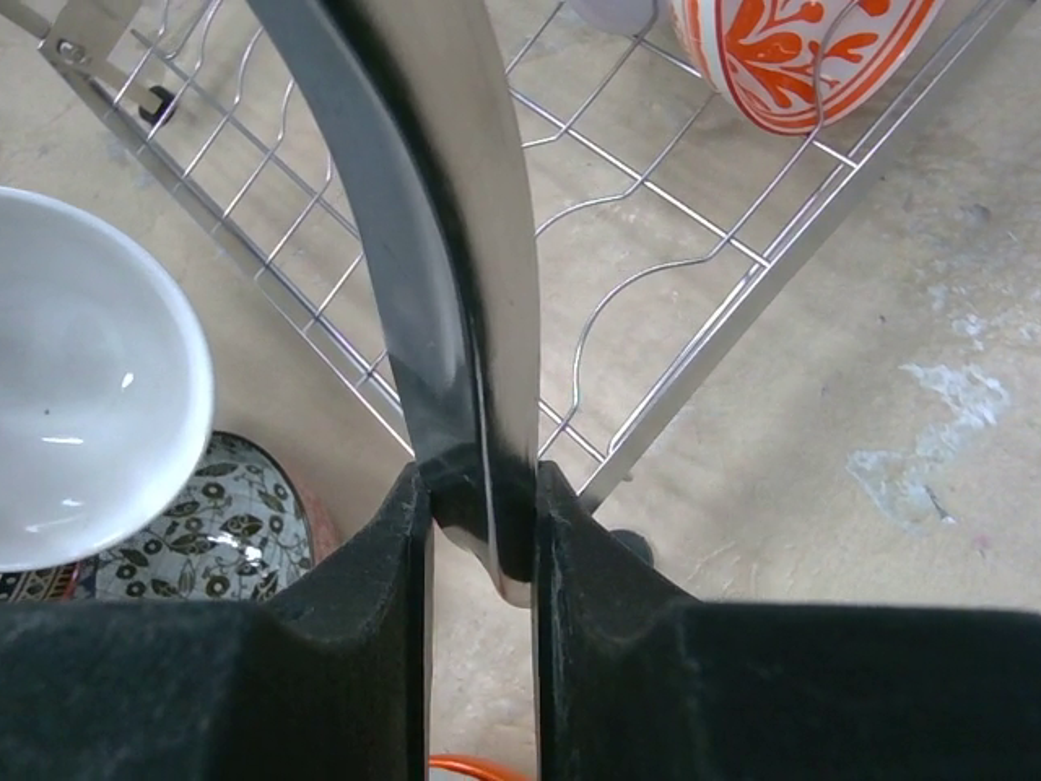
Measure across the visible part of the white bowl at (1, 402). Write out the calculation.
True size: about 11.0 cm
Endpoints: (1, 187), (1, 570)
Size in the image = 570 - 187 = 383 px
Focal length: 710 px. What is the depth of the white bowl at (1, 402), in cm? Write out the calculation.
Depth = focal length * true size / size in the image = 710 * 11.0 / 383 = 20.4 cm
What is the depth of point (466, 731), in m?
0.285
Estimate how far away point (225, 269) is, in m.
0.381
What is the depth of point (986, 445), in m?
0.233
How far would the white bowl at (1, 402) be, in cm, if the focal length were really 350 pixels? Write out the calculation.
Depth = focal length * true size / size in the image = 350 * 11.0 / 383 = 10.1 cm
